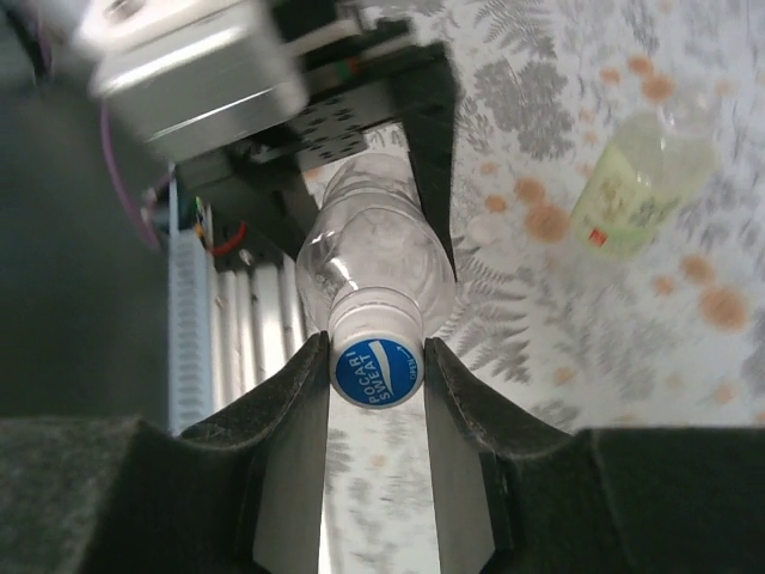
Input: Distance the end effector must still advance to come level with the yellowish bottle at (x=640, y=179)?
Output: 15.8 centimeters.
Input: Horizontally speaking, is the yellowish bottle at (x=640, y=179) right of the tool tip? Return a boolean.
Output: True
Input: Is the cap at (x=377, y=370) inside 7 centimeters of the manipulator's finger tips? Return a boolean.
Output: True
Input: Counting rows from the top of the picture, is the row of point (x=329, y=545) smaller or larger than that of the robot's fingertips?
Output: Larger.
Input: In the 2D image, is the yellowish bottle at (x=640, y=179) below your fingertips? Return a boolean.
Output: False.
